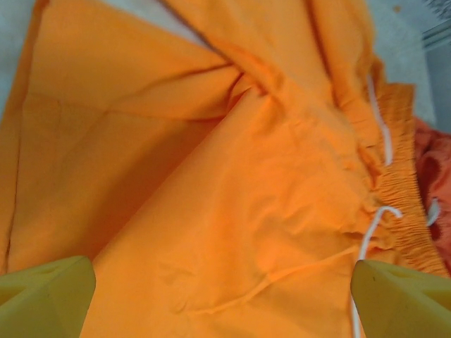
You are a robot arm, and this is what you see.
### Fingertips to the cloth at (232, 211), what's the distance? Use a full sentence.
The cloth at (232, 211) lies roughly 0.142 m from the fingertips.

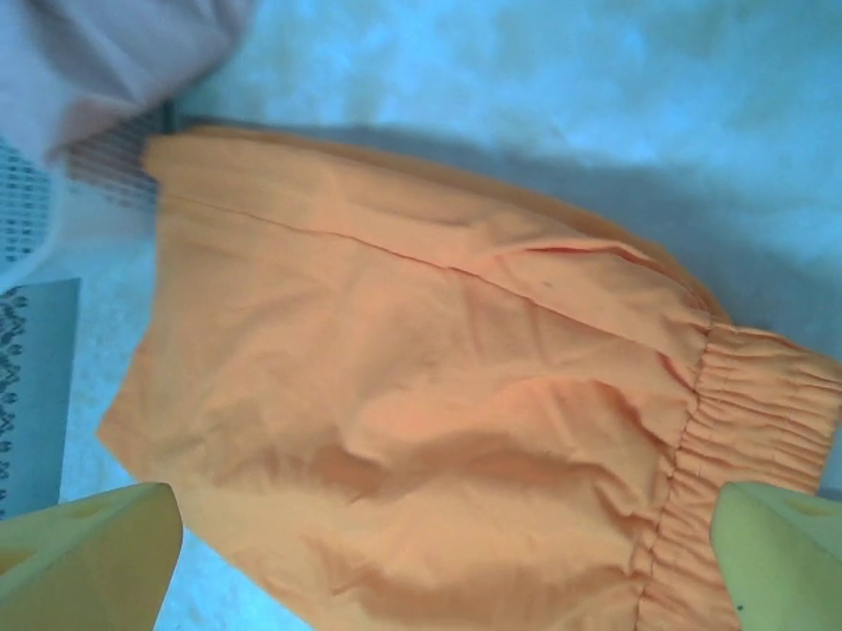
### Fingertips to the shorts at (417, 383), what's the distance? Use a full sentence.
The shorts at (417, 383) lies roughly 0.170 m from the fingertips.

